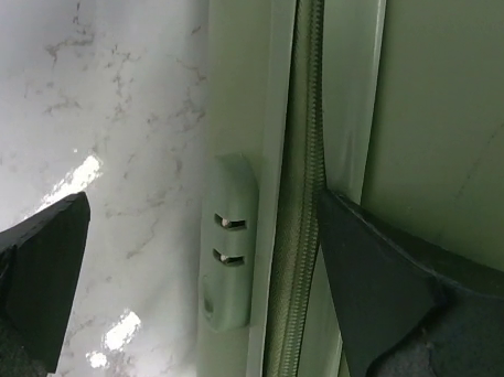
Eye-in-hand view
Is the robot's tool lined up with the moulded green handle mount located at (228, 225), allowing 1.4 cm of error? (Y/N)
N
What is the depth gap between the gripper fingertips and the moulded green handle mount located at (228, 225), along the approach direction only?
0.5 cm
How far off are the gripper fingertips from the green zipper located at (295, 252)?
3.8 cm
